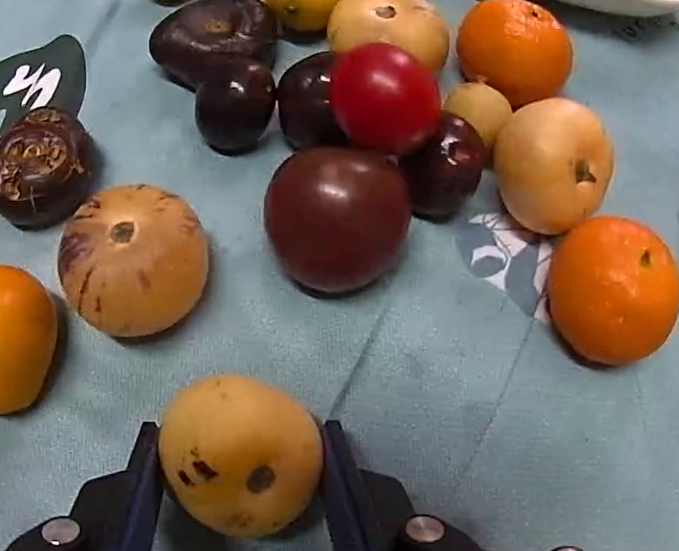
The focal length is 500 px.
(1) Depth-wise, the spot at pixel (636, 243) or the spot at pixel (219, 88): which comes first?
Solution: the spot at pixel (636, 243)
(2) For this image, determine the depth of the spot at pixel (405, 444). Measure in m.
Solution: 0.127 m
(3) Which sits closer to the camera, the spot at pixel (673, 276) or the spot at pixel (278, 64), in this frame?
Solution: the spot at pixel (673, 276)
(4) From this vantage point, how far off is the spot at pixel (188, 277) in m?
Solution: 0.121 m
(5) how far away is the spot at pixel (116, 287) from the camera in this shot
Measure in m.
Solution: 0.110 m
